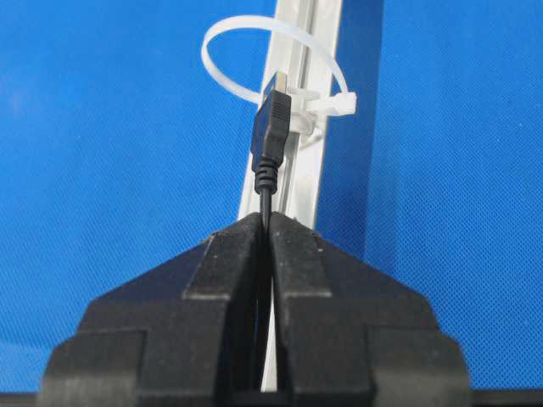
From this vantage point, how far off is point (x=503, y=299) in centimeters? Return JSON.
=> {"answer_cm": 22.2}
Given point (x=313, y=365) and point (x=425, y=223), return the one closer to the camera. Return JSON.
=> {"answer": "point (x=313, y=365)"}
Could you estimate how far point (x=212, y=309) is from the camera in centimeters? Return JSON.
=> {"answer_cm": 8.0}
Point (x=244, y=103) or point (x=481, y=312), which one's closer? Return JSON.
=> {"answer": "point (x=481, y=312)"}
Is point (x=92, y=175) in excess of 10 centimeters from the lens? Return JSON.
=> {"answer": true}
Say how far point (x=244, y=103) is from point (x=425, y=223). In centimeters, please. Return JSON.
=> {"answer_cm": 10.0}
